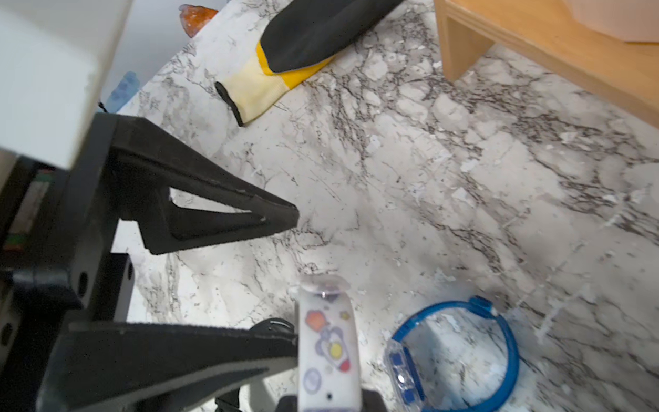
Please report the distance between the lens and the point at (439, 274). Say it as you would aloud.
Twenty-five centimetres.
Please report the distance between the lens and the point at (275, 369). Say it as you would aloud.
Thirteen centimetres.
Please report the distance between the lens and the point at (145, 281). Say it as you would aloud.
Thirty-six centimetres.
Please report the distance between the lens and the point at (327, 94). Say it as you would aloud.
Thirty-six centimetres.
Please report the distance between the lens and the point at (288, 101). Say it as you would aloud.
Thirty-eight centimetres.
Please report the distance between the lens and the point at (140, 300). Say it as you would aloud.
Thirty-five centimetres.
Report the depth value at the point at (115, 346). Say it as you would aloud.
Ten centimetres.
